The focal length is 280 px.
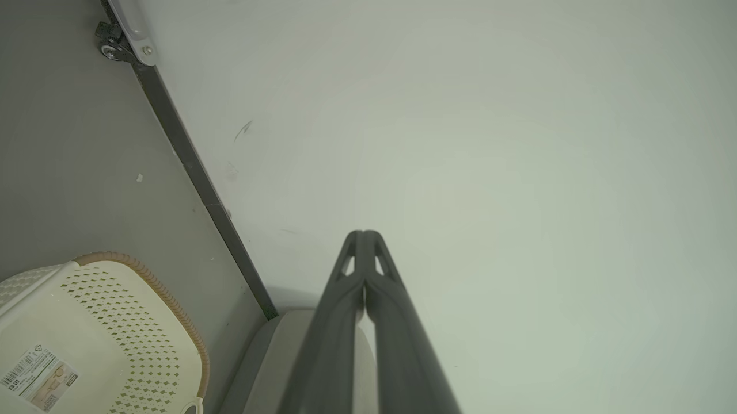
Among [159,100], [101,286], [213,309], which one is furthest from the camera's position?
[213,309]

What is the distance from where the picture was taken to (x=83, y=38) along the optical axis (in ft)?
1.396

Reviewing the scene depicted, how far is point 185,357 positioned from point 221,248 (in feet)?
1.053

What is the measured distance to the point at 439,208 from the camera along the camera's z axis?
61.0 cm

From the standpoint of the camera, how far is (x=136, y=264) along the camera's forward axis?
1.144 ft

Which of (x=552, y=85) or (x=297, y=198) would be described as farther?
(x=297, y=198)

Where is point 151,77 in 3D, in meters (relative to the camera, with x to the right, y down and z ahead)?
(-0.420, -0.236, 0.523)

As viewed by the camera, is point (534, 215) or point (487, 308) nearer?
point (534, 215)

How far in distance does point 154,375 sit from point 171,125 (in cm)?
46.3

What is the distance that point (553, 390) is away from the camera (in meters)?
0.904

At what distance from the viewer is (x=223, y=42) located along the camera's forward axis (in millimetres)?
485

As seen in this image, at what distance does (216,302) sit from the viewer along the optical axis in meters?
0.681

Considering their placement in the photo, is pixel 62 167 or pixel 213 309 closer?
pixel 62 167

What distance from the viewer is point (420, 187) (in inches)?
23.18

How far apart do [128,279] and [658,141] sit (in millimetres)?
862

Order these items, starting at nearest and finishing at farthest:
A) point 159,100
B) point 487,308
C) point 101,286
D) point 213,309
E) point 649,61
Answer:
point 101,286 < point 649,61 < point 159,100 < point 213,309 < point 487,308

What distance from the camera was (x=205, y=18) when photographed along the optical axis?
46.6cm

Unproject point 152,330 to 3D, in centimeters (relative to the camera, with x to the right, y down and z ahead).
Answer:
(-32.8, 19.9, 41.2)

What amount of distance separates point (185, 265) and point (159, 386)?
242 mm

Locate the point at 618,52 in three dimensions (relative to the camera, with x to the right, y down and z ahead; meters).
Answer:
(0.388, -0.231, 0.417)

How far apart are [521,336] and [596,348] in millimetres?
224

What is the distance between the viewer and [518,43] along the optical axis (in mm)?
433

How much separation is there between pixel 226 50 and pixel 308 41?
153mm
